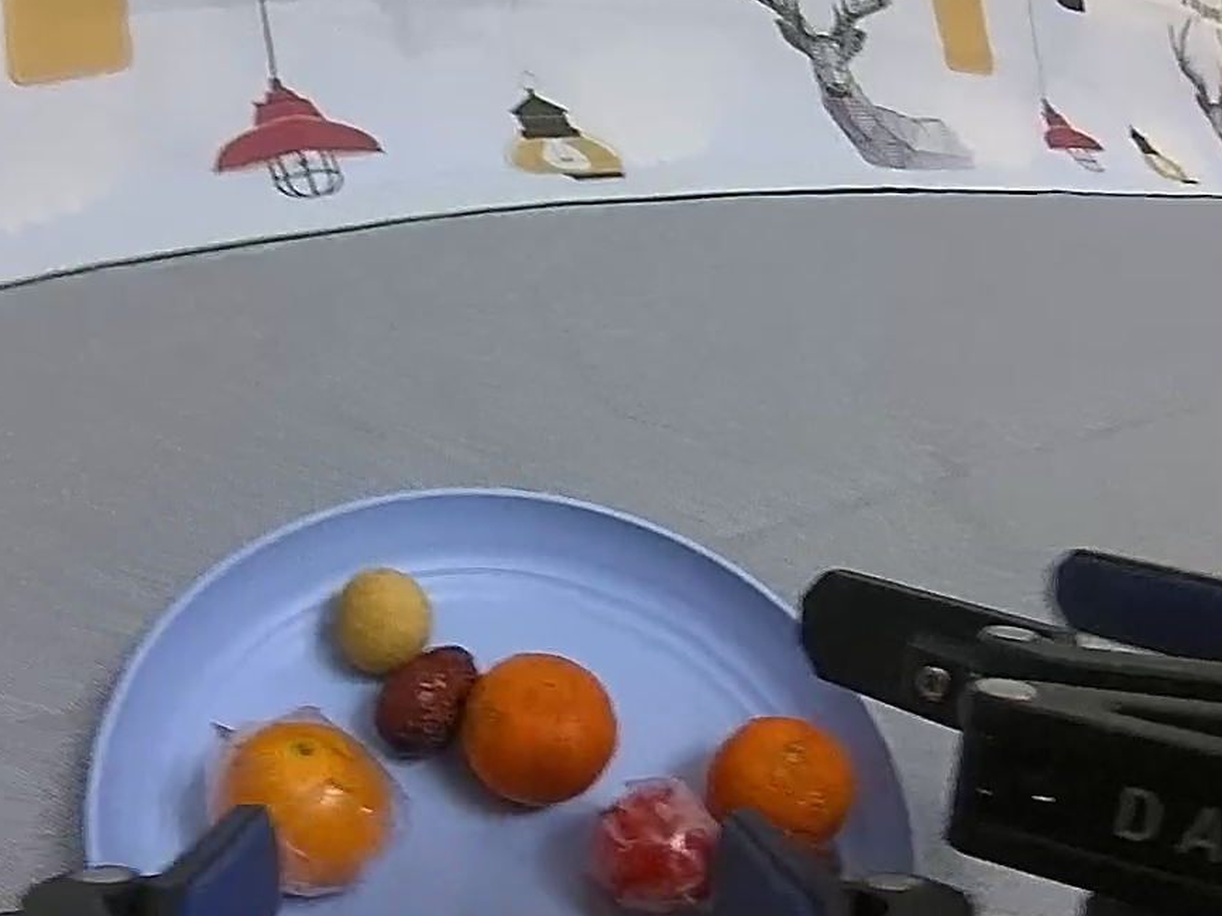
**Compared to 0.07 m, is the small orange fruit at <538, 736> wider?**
no

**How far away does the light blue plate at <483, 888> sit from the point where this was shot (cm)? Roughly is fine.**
It's roughly 24 cm from the lens.

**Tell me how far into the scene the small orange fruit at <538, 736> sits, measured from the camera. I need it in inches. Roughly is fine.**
It's about 10 in away.

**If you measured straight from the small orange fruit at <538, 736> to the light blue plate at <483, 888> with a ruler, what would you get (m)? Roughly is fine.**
Best guess: 0.04 m.

